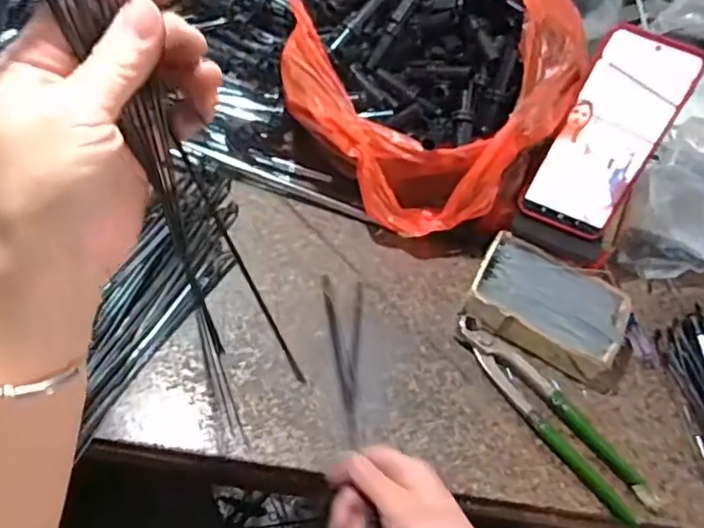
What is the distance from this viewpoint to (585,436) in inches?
20.42

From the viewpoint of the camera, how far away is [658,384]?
56.7 centimetres

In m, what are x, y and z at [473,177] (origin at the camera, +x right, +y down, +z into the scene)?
(0.101, -0.074, 0.544)

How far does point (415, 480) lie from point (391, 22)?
401mm

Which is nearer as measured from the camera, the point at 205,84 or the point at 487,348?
the point at 205,84

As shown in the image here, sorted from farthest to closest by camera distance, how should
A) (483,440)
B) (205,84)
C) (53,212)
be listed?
(483,440), (205,84), (53,212)

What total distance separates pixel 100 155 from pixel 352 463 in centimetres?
30.5

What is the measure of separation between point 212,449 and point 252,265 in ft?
0.572

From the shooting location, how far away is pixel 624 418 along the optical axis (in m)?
0.544

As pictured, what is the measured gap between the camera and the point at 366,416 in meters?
0.492

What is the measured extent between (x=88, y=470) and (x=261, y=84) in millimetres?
400

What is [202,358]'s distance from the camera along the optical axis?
1.612 feet

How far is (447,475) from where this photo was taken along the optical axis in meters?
0.479

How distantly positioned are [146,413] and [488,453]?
0.896 feet

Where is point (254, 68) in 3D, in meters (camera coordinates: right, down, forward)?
(-0.098, -0.189, 0.588)

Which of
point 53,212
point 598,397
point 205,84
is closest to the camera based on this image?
point 53,212

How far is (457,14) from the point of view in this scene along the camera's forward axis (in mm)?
552

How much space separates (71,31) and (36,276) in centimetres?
9.3

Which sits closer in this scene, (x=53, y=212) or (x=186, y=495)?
(x=53, y=212)

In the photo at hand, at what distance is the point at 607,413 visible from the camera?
54.4 centimetres

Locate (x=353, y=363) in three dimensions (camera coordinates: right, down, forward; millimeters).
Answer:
(-2, 86, 516)

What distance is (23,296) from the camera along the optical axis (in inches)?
8.12

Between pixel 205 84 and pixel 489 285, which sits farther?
pixel 489 285
